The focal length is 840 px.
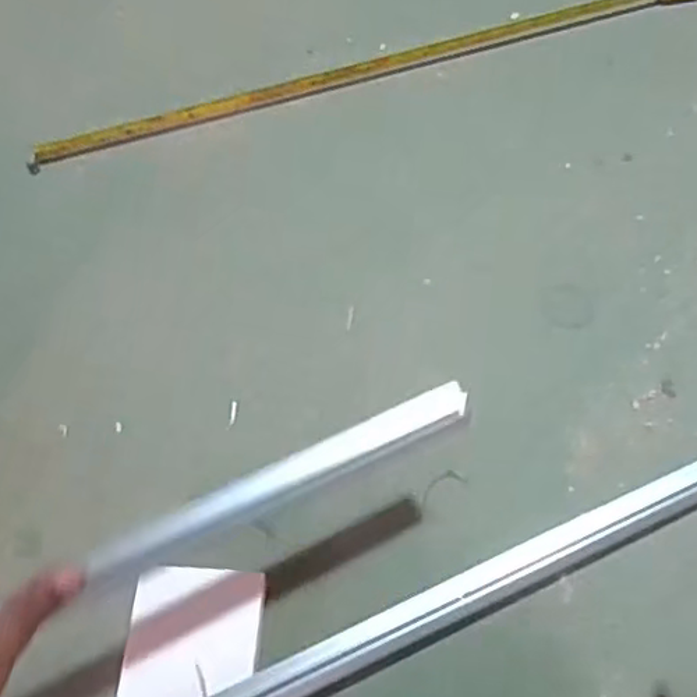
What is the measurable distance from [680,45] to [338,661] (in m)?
0.63

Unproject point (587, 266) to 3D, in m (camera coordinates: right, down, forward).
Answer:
(0.193, -0.066, 0.668)

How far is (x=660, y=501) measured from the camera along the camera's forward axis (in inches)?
22.60

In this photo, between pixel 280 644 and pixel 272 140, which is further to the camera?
pixel 272 140

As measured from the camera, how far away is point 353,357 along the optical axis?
0.64 meters

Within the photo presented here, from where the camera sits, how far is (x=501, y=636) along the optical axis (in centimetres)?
54.8

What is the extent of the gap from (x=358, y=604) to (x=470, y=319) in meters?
0.23

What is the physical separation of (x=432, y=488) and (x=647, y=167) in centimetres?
34.3

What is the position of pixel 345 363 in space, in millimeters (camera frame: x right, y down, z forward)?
(-2, 11, 640)

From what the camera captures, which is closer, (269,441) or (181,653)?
(181,653)

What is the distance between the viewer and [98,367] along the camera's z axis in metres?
0.64

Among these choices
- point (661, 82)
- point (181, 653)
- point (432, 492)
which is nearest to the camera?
point (181, 653)

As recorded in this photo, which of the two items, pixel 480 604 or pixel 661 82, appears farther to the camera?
pixel 661 82

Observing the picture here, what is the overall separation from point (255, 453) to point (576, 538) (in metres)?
0.23

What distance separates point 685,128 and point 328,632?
526 mm

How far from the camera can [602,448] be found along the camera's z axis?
23.54 inches

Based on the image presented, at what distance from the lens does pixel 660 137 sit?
28.60 inches

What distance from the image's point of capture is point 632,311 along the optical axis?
65.4 centimetres

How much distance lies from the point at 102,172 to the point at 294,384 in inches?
9.71

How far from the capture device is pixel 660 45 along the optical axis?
77.1 cm

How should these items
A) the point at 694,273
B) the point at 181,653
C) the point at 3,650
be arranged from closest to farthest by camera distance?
the point at 3,650 → the point at 181,653 → the point at 694,273

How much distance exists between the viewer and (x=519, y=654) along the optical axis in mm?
545

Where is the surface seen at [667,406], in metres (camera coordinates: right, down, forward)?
(0.238, 0.043, 0.615)
